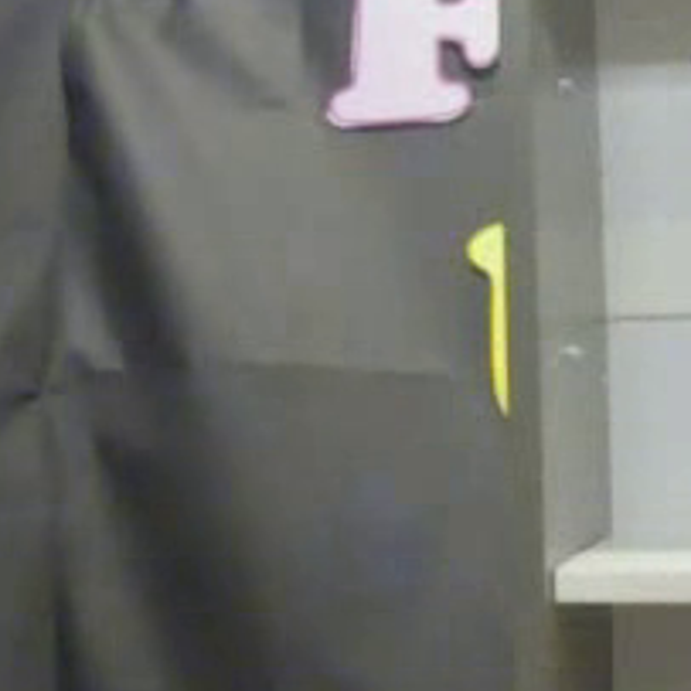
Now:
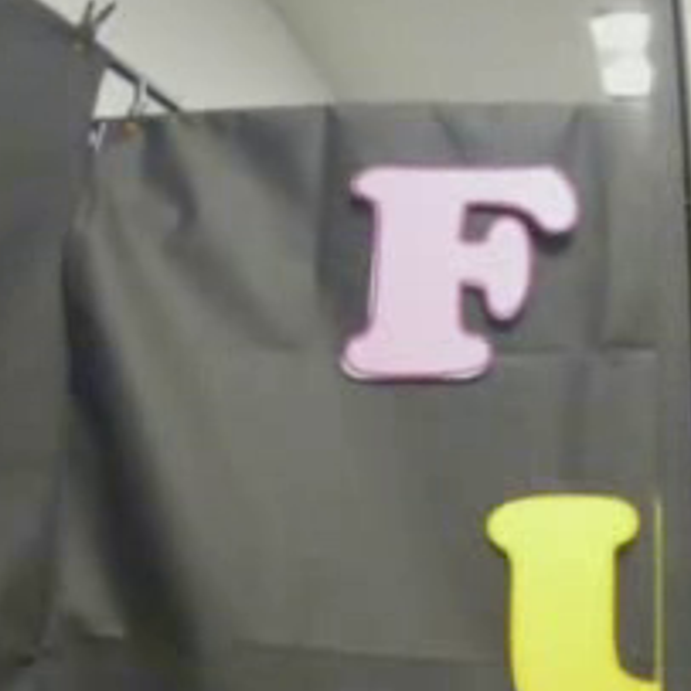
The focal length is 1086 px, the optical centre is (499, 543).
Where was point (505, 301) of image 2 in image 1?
[481, 52]
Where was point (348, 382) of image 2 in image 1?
[334, 132]
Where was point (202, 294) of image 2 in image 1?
[195, 68]
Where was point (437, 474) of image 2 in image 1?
[419, 208]
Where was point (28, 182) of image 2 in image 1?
out of view
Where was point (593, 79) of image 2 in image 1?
out of view
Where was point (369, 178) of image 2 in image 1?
out of view
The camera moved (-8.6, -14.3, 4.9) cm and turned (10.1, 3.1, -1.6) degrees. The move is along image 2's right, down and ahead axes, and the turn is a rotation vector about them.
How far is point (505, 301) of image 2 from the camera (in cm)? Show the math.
In image 1: (481, 52)
Lens distortion: too large to triangulate
Depth by eye ≈ 134.1 cm
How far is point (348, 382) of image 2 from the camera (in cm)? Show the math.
In image 1: (334, 132)
Lens distortion: too large to triangulate
Depth by eye ≈ 130.5 cm
